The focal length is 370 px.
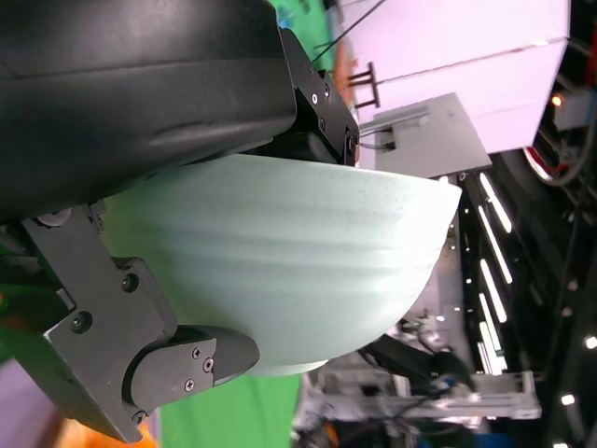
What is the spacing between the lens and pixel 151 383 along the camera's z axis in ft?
0.333

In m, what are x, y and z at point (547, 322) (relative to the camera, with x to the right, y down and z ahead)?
(3.308, 1.331, 4.945)

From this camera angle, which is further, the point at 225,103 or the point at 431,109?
the point at 431,109

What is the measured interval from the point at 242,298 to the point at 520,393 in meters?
2.656

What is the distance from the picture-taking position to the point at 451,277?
5443 millimetres

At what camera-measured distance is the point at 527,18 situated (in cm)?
162.6

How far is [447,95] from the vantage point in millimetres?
1486

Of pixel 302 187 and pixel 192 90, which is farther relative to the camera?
pixel 302 187

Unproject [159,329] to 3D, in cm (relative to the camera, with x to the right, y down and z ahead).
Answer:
(-4.1, 2.9, 10.2)

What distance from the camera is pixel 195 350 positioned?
114 mm

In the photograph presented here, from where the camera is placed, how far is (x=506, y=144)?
7.003 feet

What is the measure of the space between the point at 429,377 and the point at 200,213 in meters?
1.949

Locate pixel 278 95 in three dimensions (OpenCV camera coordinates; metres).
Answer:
(-0.007, -0.036, 0.101)

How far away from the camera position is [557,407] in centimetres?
484.8

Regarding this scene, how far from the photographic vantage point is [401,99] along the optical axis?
1.937m

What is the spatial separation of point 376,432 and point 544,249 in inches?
136.29

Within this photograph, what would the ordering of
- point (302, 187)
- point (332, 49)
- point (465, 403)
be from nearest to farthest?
point (302, 187), point (332, 49), point (465, 403)

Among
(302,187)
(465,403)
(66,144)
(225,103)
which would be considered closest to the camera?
(66,144)

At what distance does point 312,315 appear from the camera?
138mm

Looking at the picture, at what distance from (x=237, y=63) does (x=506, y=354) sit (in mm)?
6441

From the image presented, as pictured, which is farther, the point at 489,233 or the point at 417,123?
the point at 489,233

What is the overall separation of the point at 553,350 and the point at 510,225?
1.764 metres
